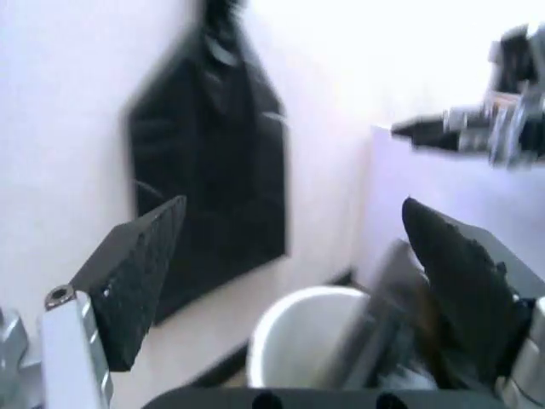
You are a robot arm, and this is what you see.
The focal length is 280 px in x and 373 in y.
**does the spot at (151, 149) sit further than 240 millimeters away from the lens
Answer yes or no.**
Yes.

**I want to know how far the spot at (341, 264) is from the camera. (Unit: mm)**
899

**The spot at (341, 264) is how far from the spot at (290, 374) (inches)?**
20

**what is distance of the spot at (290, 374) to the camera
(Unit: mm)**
419

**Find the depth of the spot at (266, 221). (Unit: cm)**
57

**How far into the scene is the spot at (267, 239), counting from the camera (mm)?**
586

